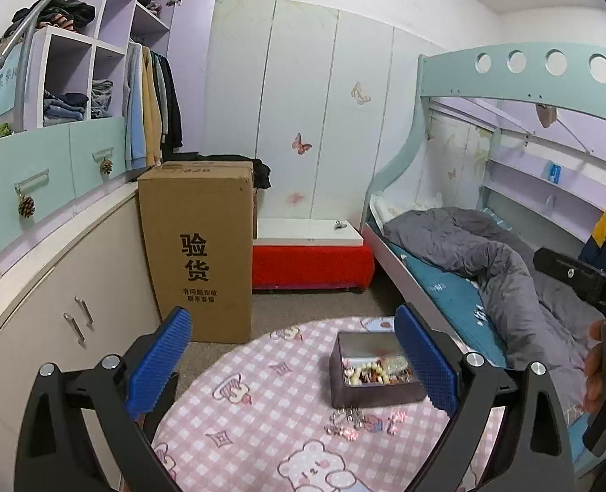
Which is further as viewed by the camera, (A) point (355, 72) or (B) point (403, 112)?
(B) point (403, 112)

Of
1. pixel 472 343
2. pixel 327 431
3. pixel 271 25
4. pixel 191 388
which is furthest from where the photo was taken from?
pixel 271 25

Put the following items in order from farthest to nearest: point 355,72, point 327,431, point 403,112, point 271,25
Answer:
point 403,112, point 355,72, point 271,25, point 327,431

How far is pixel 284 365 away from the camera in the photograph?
0.360 meters

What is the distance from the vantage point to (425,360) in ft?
0.270

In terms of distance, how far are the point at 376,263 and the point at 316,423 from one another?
1.469m

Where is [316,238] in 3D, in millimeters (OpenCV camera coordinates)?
(78, -46, 1491)

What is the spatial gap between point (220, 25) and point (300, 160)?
101.5 centimetres

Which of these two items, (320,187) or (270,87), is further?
(320,187)

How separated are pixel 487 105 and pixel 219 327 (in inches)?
77.61

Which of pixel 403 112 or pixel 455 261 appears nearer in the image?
pixel 455 261

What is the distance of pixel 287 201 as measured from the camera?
1.664 m

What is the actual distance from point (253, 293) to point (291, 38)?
1.580 meters

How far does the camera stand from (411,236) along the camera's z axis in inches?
54.26

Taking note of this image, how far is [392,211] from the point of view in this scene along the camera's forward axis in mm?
1608

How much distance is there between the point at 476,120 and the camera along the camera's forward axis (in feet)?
5.041

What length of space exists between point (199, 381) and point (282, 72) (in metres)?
1.543

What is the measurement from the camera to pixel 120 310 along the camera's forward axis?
2.342 ft

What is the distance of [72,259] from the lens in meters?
0.461

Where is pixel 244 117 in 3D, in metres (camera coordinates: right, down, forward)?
(-0.338, -0.752, 1.368)

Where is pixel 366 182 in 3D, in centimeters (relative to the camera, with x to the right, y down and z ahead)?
(43.3, -42.9, 168.7)

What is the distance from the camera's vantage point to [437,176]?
1738mm

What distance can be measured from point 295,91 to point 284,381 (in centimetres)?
149.4
